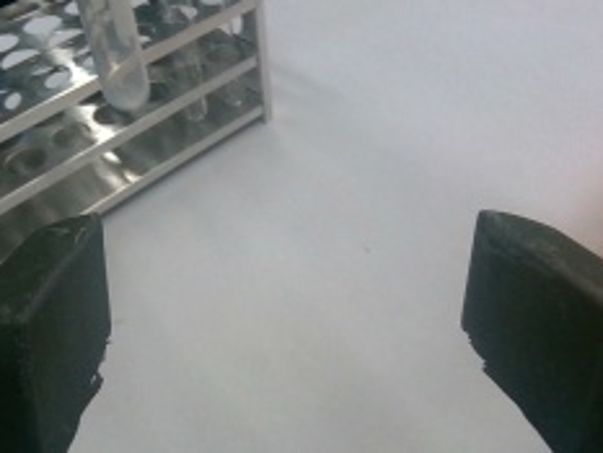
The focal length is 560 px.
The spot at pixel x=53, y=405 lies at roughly 7 centimeters from the camera.
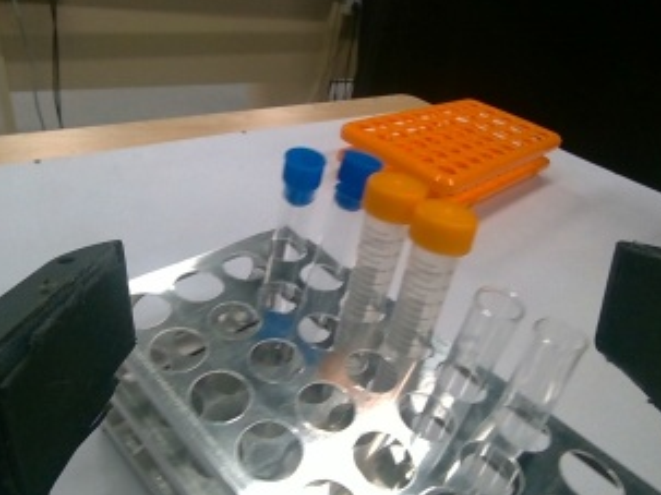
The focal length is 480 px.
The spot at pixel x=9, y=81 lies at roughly 133 centimeters from the camera.
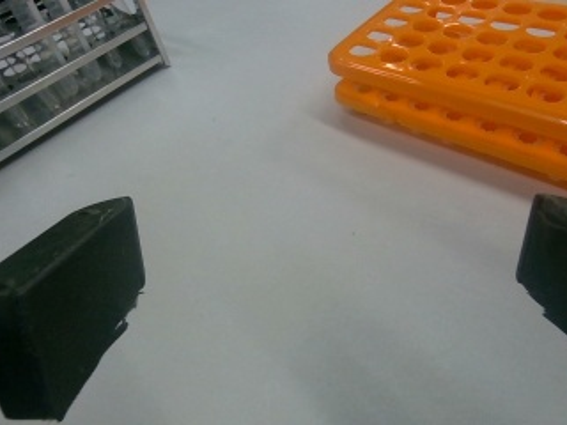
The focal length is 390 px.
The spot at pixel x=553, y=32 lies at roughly 23 centimeters from the camera.
